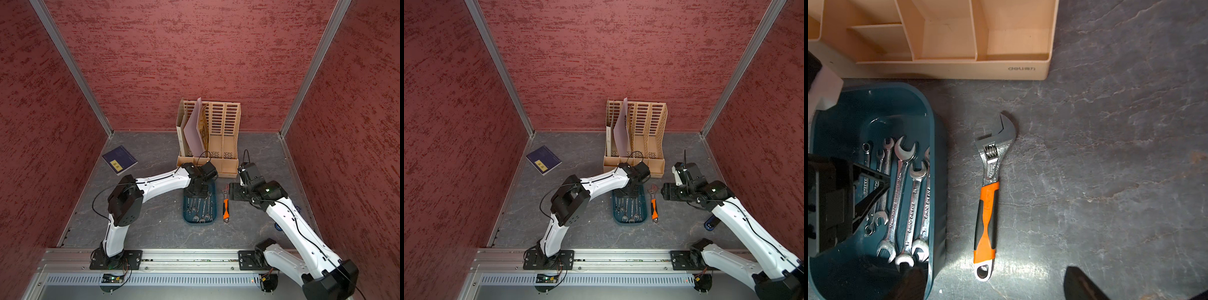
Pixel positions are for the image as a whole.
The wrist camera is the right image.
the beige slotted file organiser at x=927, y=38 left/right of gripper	left
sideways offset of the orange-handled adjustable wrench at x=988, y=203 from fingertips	0.3 inches to the left
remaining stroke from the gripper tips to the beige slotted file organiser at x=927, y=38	9.1 inches
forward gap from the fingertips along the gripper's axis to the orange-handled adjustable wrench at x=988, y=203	5.8 inches
